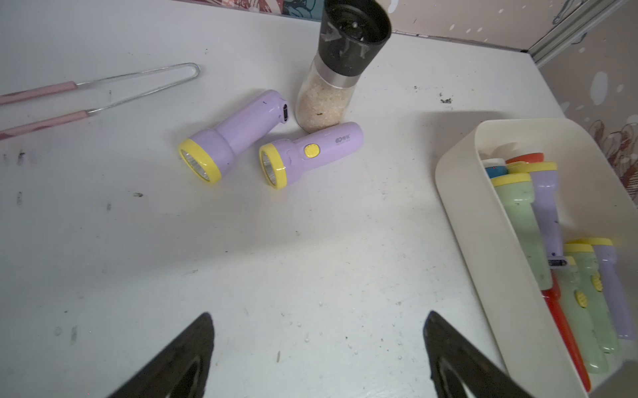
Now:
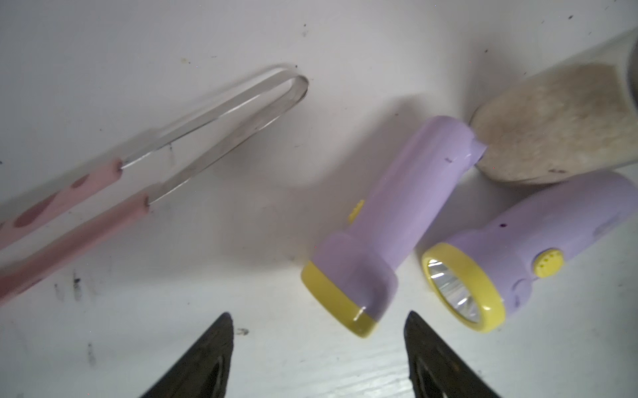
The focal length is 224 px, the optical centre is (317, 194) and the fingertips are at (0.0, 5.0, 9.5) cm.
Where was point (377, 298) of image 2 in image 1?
[223, 161]
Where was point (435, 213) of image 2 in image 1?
[261, 129]
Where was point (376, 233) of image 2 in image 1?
[226, 131]
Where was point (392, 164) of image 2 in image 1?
[242, 108]
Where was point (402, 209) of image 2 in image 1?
[240, 122]
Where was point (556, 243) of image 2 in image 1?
[316, 142]
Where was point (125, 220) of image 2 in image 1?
[70, 118]
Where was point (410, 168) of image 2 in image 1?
[247, 106]
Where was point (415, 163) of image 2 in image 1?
[249, 104]
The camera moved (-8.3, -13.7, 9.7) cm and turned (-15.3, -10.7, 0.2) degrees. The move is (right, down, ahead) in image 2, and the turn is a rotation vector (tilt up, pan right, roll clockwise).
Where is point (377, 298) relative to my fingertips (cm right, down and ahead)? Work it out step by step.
Same point in image 1: (223, 161)
Lens distortion: small
With the camera's turn undone = (223, 161) rotated by (15.3, 10.7, -0.2) degrees = (264, 100)
Disparity in y = 100 - 298 = -198 px
Pixels from centre = 100 - 194 = -94 px
Depth = (focal length · move down - pixels from centre · move ahead) / disparity = (224 · (-13.7) - (-94) · 9.7) / (-198) = (-3068.8 - (-911.8)) / (-198) = -2157 / (-198) = 10.9 cm
Right of the camera ≈ 2.9 cm
Down from the camera ≈ 4.8 cm
Offset = (right, down, depth) - fingertips = (2.9, 4.8, 10.9) - (0.0, 5.0, 9.5) = (2.9, -0.2, 1.4) cm
If I closed now, would that point be between the fingertips? maybe
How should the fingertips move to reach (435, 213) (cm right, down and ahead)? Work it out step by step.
Same point in image 1: (261, 129)
Lens distortion: small
With the camera's turn undone = (261, 129) rotated by (15.3, 10.7, -0.2) degrees = (300, 60)
Disparity in y = 60 - 213 = -153 px
Pixels from centre = 60 - 194 = -134 px
Depth = (focal length · move down - pixels from centre · move ahead) / disparity = (224 · (-13.7) - (-134) · 9.7) / (-153) = (-3068.8 - (-1299.8)) / (-153) = -1769 / (-153) = 11.6 cm
Right of the camera = (x - centre x) · depth / focal length = (435 - 317) · 11.6 / 224 = 6.1 cm
Down from the camera = (y - centre y) · depth / focal length = (213 - 194) · 11.6 / 224 = 1.0 cm
Offset = (right, down, depth) - fingertips = (6.1, 1.0, 11.6) - (0.0, 5.0, 9.5) = (6.1, -4.0, 2.1) cm
If I closed now, would that point be between the fingertips? no
